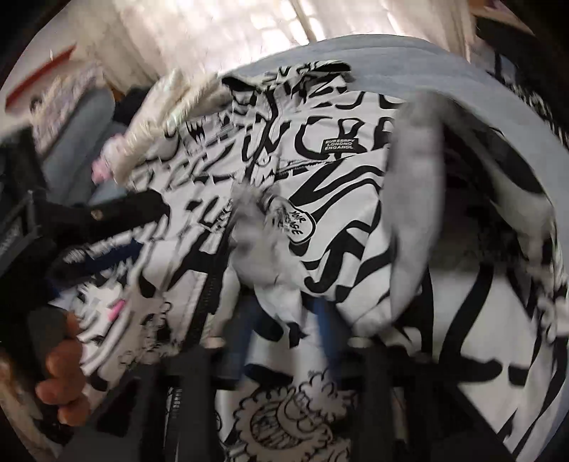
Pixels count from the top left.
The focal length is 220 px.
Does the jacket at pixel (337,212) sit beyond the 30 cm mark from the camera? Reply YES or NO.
NO
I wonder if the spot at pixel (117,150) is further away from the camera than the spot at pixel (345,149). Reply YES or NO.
YES
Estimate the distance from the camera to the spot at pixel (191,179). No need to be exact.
32 cm
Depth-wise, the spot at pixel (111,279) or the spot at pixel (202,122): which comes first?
the spot at pixel (111,279)
